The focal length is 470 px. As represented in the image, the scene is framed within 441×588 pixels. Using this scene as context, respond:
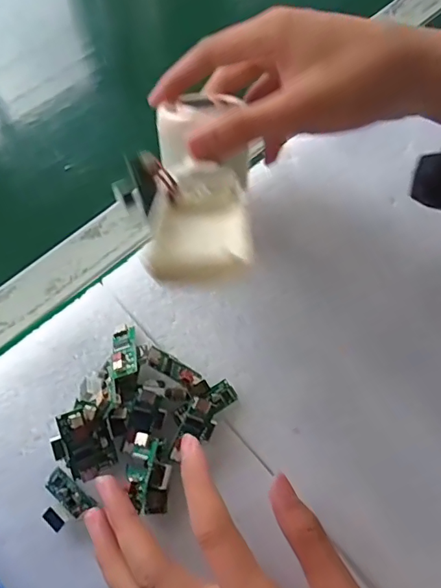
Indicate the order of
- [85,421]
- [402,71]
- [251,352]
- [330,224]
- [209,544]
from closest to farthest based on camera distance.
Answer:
1. [209,544]
2. [402,71]
3. [85,421]
4. [251,352]
5. [330,224]

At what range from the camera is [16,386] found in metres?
0.280

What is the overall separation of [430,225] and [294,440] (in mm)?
172

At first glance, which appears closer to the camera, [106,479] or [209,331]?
[106,479]

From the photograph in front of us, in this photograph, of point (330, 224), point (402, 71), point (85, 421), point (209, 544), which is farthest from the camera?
point (330, 224)

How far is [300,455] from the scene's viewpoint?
0.902ft

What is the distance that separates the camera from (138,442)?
25.6cm

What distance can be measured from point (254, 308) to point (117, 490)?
0.135 m

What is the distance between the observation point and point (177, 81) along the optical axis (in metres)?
0.282

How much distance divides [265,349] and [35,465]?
150mm

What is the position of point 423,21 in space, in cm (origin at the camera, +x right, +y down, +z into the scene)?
(20.5, -27.5, 47.5)

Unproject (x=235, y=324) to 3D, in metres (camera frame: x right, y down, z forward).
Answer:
(0.009, 0.020, 0.300)

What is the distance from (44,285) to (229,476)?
18.7 centimetres

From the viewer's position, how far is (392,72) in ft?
0.753

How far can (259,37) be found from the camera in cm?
25.1

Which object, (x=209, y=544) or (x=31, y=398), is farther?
(x=31, y=398)

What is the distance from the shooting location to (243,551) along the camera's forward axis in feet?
0.688

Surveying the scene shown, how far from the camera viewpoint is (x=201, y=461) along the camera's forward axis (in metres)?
0.232

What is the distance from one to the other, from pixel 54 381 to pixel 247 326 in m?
0.122

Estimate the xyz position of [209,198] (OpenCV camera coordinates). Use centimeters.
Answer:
(-0.6, -5.1, 25.2)

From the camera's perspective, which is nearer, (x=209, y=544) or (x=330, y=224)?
(x=209, y=544)

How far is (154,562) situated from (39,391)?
0.121 metres

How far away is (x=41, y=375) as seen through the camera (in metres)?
0.283
